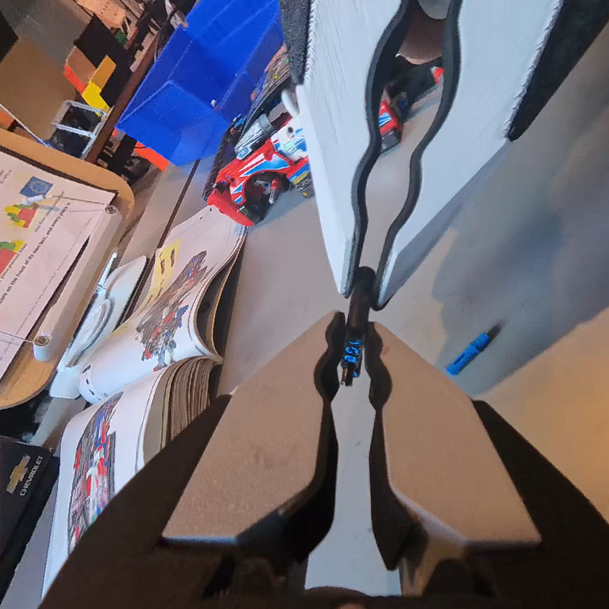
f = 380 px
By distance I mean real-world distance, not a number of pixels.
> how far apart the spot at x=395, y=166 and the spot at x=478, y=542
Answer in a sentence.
Taking depth into account, the spot at x=395, y=166 and the spot at x=478, y=542 are 27.1 cm apart.
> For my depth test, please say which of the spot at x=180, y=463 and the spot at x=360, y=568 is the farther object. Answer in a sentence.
For the spot at x=180, y=463 versus the spot at x=360, y=568, the deeper object is the spot at x=360, y=568.
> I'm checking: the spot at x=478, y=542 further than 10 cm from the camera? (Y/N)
N
